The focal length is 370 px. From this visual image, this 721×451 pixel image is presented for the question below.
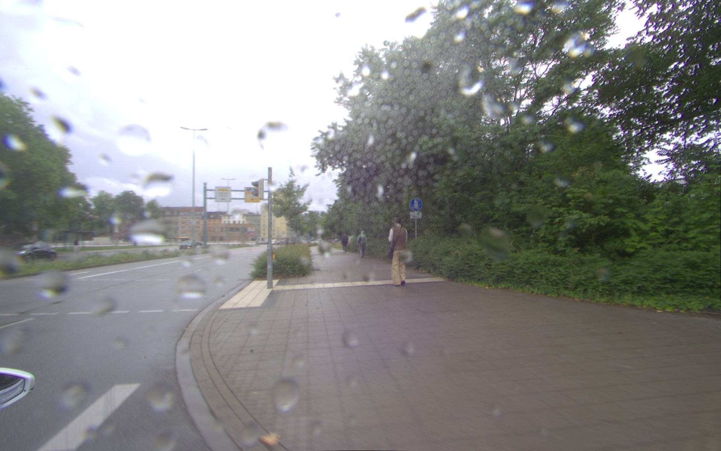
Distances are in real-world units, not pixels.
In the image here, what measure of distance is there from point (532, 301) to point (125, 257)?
22.4 meters

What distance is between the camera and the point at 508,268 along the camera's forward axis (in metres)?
9.19

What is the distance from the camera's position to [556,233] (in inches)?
354

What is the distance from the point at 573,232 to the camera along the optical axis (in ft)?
27.2

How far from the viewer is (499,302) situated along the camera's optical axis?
7631mm

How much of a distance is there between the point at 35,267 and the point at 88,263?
2.99 meters

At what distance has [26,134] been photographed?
33.9m

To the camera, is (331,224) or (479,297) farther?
(331,224)

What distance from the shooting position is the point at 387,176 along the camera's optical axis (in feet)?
60.4

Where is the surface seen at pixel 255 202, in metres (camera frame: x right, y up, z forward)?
(-12.58, 3.40, 43.82)

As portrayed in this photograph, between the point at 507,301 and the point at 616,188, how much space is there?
3395 millimetres

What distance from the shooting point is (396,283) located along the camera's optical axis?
10407 millimetres

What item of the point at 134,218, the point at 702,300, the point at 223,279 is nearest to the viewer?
the point at 702,300

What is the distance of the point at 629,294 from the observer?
7.22 m

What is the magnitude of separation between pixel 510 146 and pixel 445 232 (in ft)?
14.7

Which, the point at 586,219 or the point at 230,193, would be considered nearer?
the point at 586,219

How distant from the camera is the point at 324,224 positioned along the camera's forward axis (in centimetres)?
7675

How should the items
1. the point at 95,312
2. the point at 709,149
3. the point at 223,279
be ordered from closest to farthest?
the point at 95,312 → the point at 709,149 → the point at 223,279

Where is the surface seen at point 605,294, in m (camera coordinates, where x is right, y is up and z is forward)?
(4.93, -1.20, 7.44)

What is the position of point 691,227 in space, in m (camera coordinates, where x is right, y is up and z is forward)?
(6.84, 0.09, 7.63)

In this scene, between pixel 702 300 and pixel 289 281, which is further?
pixel 289 281

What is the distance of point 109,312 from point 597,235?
39.2 feet

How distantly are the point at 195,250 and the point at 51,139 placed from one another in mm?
17928
